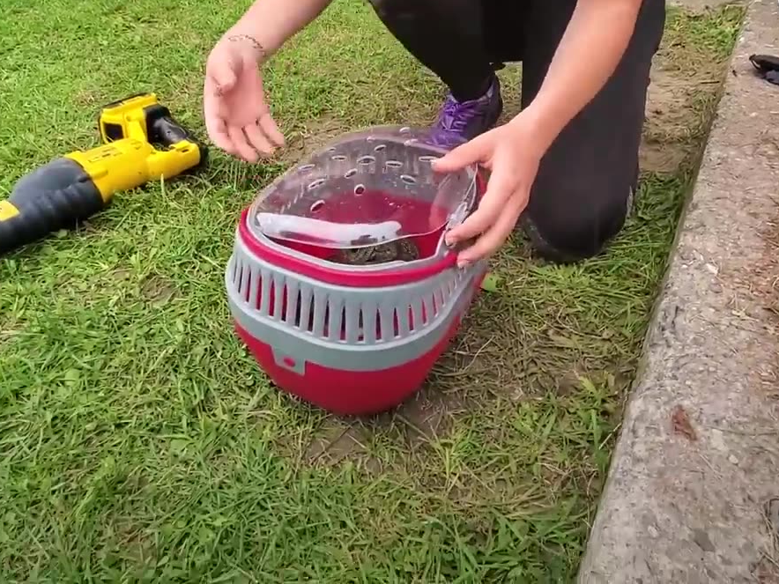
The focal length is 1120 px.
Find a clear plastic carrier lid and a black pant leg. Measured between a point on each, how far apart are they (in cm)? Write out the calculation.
Clear plastic carrier lid: at (365, 193), depth ≈ 132.0 cm
Black pant leg: at (592, 135), depth ≈ 142.6 cm
Offset across the image ≈ 29.8 cm
Depth offset = 142.6 − 132.0 = 10.6 cm
Total distance = √(offset across the image² + depth offset²) = √(29.8² + 10.6²) = 31.6 cm
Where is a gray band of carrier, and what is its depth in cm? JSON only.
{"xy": [348, 309], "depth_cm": 110.4}
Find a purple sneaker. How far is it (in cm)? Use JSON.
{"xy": [467, 118], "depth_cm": 164.8}
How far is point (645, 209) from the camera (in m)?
1.553
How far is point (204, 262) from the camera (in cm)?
148.1
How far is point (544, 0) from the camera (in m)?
1.449
